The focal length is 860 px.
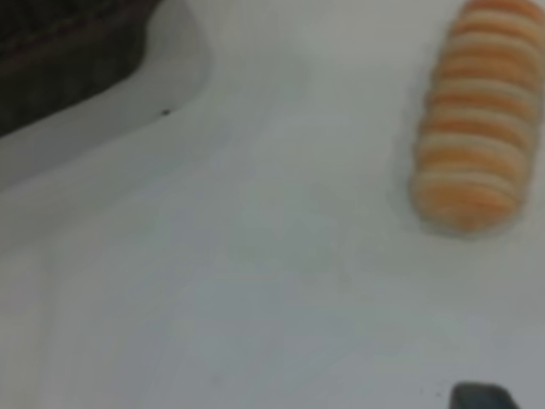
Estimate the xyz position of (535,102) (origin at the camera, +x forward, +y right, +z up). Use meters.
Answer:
(0.476, 0.144, 0.056)

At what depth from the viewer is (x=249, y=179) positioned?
50.0cm

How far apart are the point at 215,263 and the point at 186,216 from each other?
35 millimetres

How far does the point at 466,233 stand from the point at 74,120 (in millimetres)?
243

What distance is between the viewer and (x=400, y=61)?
527 mm

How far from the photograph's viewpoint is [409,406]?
1.415ft

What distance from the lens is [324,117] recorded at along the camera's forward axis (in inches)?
20.25

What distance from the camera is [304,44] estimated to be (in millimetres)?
539

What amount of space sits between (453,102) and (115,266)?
207 millimetres

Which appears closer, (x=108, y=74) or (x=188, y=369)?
(x=188, y=369)

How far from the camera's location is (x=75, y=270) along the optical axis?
1.587 ft

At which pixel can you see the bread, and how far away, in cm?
(484, 108), 46.3 cm

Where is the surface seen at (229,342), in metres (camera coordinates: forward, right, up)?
(0.456, -0.023, -0.074)

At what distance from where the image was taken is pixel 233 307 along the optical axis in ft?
1.52

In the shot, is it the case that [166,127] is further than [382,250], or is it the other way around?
[166,127]

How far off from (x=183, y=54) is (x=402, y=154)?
6.02 inches

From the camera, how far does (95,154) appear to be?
0.52m
